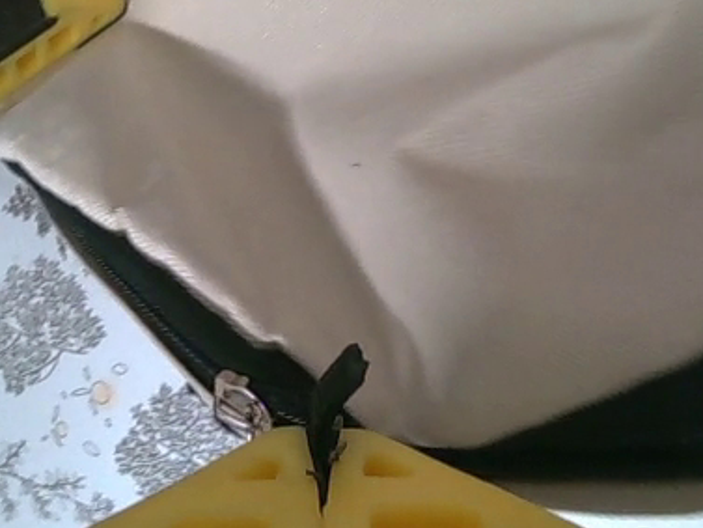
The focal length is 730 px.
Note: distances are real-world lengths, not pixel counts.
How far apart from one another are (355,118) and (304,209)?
3.1cm

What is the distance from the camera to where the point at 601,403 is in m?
0.192

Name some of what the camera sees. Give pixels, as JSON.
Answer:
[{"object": "zipper", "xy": [135, 299]}]

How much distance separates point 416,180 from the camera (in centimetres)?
21.0

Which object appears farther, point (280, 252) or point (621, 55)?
point (280, 252)

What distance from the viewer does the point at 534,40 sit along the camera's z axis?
195mm

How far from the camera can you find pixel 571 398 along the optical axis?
194mm

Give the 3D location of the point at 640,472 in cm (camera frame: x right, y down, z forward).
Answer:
(7.1, 5.1, 18.9)

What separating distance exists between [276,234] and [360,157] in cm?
3.4

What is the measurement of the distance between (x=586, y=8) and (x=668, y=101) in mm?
32

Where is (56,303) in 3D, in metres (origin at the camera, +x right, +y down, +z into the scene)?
(-0.119, 0.016, 0.290)

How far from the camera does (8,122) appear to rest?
20.6cm

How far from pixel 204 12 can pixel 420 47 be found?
0.070 m

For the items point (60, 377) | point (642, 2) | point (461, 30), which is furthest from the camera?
point (60, 377)

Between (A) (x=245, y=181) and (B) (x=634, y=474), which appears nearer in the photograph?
(B) (x=634, y=474)

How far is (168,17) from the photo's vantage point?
226 millimetres

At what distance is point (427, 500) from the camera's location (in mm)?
78

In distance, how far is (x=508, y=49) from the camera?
7.82 inches
